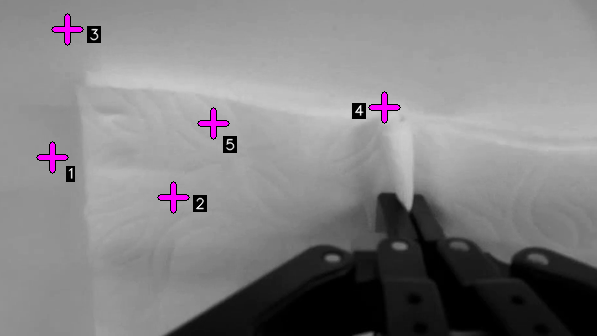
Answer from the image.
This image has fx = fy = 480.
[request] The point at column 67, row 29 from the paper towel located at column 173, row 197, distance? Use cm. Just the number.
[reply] 7
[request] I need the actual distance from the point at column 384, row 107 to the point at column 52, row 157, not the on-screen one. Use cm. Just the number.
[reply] 13
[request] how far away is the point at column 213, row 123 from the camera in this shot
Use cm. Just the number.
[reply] 17
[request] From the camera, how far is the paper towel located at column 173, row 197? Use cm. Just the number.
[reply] 18
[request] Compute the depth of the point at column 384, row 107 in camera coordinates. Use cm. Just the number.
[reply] 16
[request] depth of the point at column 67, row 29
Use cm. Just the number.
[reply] 16
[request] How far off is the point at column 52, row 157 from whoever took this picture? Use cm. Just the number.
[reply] 18
